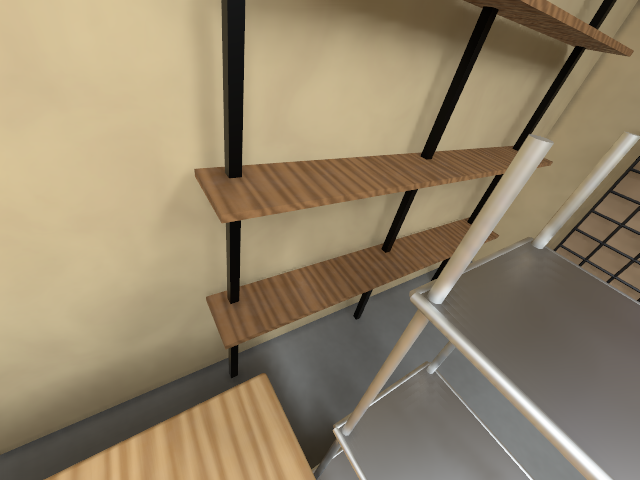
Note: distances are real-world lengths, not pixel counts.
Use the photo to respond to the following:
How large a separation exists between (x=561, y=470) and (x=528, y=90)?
220.5 centimetres

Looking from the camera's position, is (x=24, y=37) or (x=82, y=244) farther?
(x=82, y=244)

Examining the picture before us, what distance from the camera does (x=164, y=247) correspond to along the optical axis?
102.6cm

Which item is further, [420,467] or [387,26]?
[387,26]

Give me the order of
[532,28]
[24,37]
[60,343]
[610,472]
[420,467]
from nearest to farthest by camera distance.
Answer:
[610,472] < [24,37] < [420,467] < [60,343] < [532,28]

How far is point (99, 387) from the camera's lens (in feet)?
4.205

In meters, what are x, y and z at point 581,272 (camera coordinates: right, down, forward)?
(0.520, 0.065, 0.560)

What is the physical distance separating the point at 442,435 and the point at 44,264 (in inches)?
49.83

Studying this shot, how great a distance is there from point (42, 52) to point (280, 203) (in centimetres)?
59.1

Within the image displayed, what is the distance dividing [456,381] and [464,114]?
166.7cm

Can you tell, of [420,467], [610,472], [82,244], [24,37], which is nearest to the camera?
[610,472]

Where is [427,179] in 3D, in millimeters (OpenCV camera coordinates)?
(440, -248, 1152)

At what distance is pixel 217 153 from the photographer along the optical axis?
92.1cm

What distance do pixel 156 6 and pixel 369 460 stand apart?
1.202 meters

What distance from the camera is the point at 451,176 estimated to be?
123.3 cm

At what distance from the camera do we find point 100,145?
0.741 meters

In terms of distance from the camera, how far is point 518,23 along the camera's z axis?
4.054 feet

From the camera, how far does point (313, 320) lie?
2.036m

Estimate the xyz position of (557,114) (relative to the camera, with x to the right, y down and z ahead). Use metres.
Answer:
(1.805, -0.954, 2.139)

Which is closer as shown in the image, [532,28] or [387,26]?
[387,26]

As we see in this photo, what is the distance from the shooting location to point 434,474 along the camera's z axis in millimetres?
717

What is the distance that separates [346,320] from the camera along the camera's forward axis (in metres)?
2.101

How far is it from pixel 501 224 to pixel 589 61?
4.349 ft
